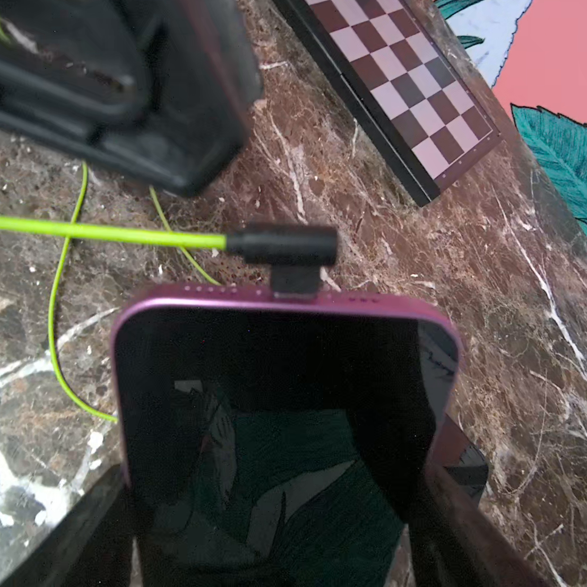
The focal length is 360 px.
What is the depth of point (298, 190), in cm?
30.2
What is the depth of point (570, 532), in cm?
30.4
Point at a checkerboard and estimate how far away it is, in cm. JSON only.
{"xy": [401, 77], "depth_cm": 35.4}
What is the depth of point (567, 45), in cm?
42.8
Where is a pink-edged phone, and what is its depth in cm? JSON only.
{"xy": [281, 399], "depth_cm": 7.5}
